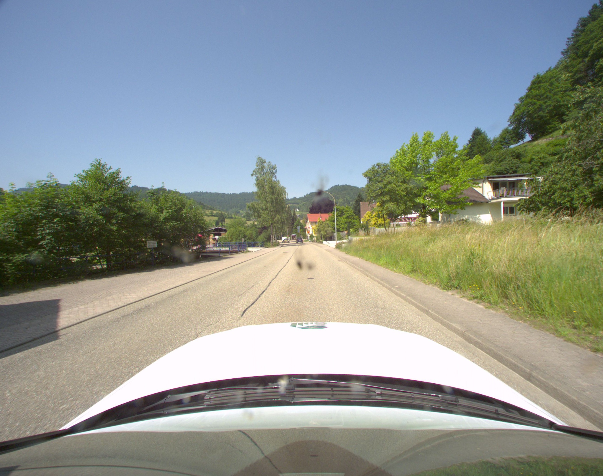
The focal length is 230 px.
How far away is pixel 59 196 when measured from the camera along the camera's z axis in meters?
12.8

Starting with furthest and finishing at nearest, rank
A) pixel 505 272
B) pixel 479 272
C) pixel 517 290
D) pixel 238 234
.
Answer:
pixel 238 234, pixel 479 272, pixel 505 272, pixel 517 290

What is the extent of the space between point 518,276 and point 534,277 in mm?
292

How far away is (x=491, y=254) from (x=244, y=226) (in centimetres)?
5573

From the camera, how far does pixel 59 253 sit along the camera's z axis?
11.7 metres

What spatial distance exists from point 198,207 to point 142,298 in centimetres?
1335

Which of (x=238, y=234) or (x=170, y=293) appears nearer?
(x=170, y=293)

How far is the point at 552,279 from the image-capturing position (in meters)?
3.72

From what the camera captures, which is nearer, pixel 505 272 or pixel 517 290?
pixel 517 290

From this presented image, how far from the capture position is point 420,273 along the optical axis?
748 centimetres

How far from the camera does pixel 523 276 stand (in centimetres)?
395

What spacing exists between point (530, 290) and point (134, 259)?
20.5 metres

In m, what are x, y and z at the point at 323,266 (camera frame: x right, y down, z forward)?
(0.96, 1.57, 12.10)

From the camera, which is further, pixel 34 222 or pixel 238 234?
pixel 238 234

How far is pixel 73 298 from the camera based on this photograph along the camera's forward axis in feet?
23.5

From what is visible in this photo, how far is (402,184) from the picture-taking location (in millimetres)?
22519

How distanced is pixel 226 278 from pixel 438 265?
7.80 m

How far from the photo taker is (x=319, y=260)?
15319 millimetres

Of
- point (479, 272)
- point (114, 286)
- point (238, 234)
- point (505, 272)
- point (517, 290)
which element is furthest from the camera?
point (238, 234)

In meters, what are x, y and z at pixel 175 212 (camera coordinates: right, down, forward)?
(-10.21, -1.87, 17.76)

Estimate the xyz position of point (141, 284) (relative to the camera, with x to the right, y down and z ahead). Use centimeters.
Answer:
(-657, 189, 903)

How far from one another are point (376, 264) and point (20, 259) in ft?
51.4

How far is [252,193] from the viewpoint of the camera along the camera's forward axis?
44.2 meters
